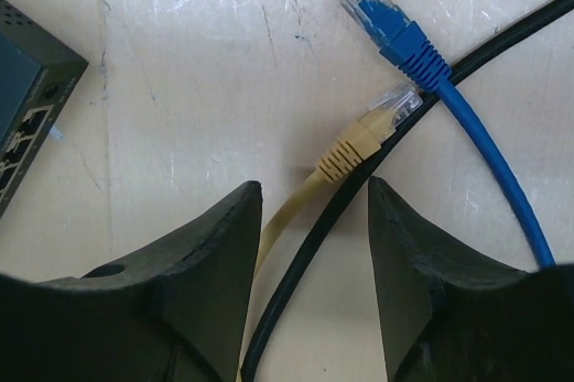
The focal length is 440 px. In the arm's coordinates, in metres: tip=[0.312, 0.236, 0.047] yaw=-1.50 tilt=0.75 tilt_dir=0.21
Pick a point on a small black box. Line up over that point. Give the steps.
Small black box: at (26, 73)
Spot straight below the gripper: (320, 180)
Gap right in the image ~ -0.097 m
Gap up in the image ~ 0.041 m
Image right, in the arm's axes = (cos(yaw), sin(yaw)) = (cos(-1.50), sin(-1.50)) = (0.071, -0.997)
Image up, in the arm's axes = (-sin(yaw), cos(yaw)) = (0.997, 0.071)
Move = gap right * image right + gap up * image up = -0.097 * (0.071, -0.997) + 0.041 * (0.997, 0.071) = (0.034, 0.100) m
New position = tip + move = (0.312, 0.236) + (0.034, 0.100) = (0.346, 0.336) m
Distance to move = sqrt(0.034**2 + 0.100**2) = 0.106 m
Lined up already (within 0.02 m)? 0.106 >= 0.02, so no
